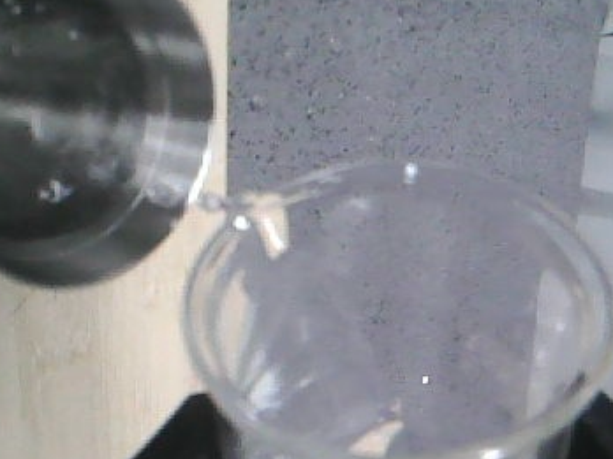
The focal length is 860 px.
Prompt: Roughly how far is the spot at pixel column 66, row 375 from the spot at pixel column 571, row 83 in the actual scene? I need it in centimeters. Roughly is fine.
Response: 37 centimeters

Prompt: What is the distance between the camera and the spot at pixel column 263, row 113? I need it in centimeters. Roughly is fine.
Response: 35 centimeters

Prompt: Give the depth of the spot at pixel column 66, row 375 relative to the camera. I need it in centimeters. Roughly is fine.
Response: 29 centimeters

